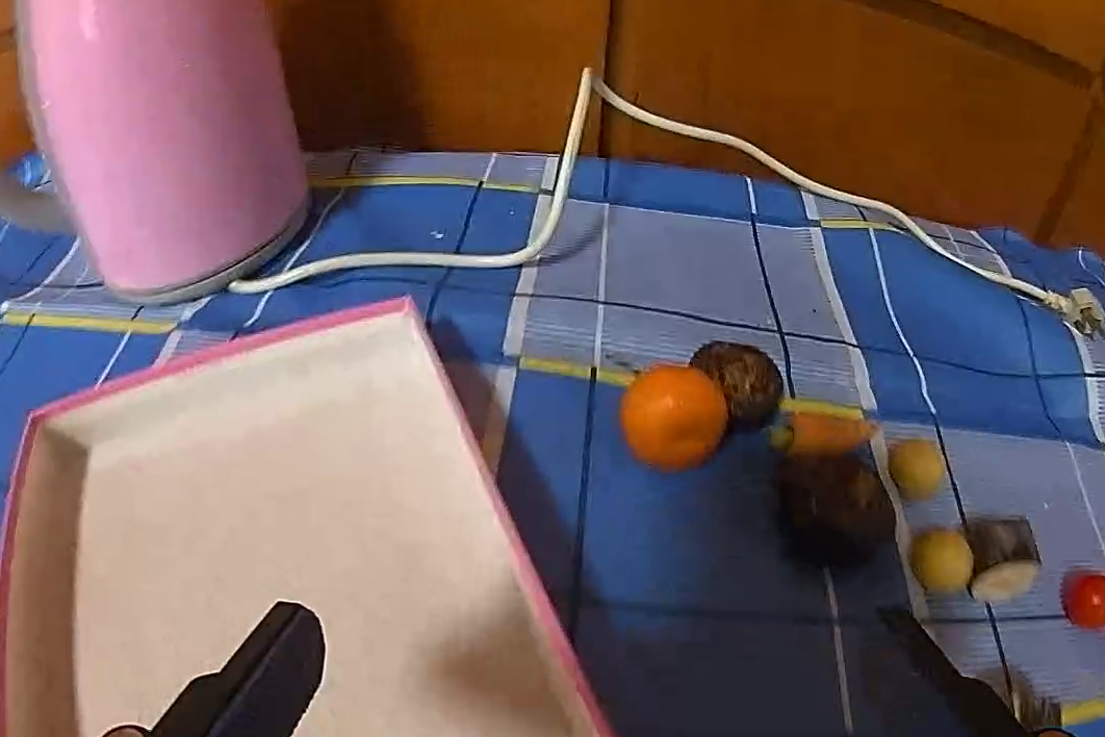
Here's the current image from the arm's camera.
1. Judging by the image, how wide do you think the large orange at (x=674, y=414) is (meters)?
That'd be about 0.041 meters.
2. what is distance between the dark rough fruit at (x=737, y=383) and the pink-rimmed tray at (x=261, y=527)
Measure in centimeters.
I'd say 19.8 centimeters.
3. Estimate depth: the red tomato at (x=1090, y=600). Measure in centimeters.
The red tomato at (x=1090, y=600) sits about 20.5 centimeters away.
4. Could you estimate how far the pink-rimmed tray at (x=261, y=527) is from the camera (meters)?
Estimated at 0.213 meters.
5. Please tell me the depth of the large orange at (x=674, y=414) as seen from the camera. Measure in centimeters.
It's 23.3 centimeters away.
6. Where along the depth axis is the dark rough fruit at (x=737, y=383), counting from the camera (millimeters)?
About 263 millimeters from the camera.
